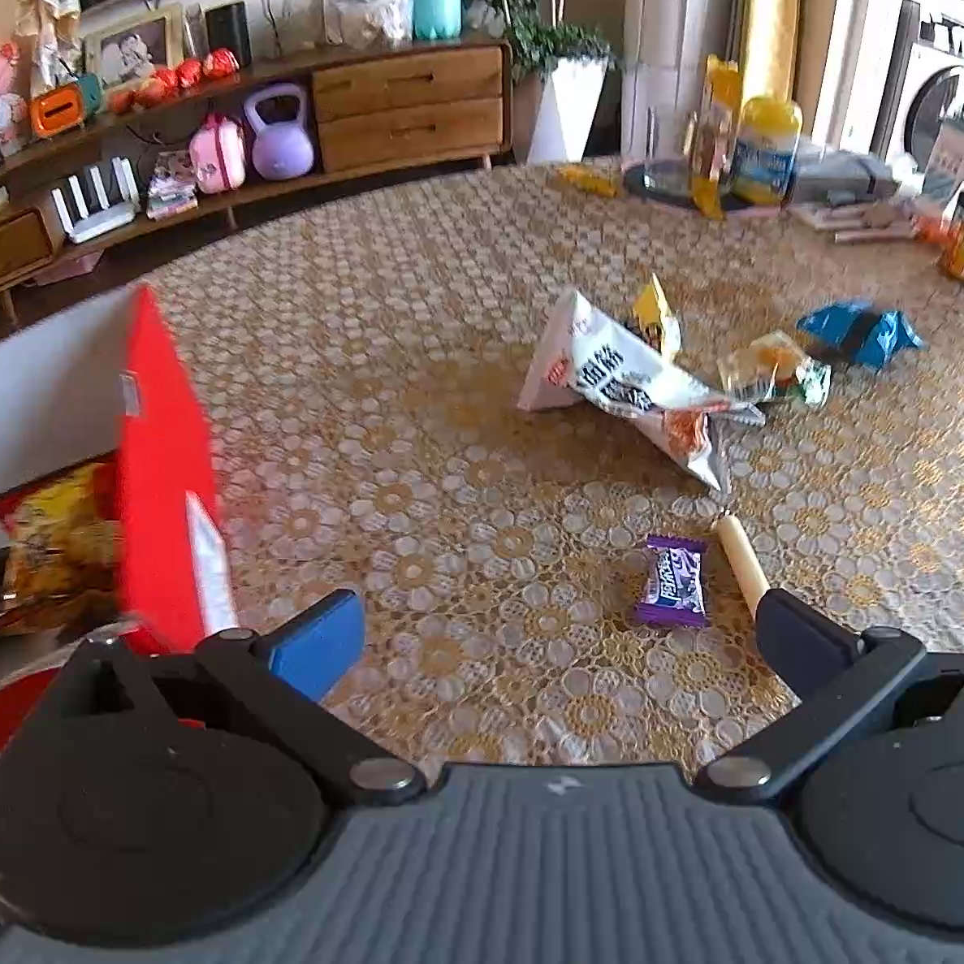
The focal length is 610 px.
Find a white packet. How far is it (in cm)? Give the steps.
Location: (588, 356)
Edges: (539, 345), (720, 422)
Span in the image = √((720 − 539)² + (422 − 345)²) = 197 px
True span ≈ 11.3 cm
Distance = focal length × true span ÷ span in the image = 610 × 11.3 ÷ 197 = 35.0 cm
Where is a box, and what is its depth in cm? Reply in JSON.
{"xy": [96, 379], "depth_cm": 26.5}
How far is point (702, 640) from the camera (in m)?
0.250
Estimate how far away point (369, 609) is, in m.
0.255
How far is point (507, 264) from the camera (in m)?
0.461
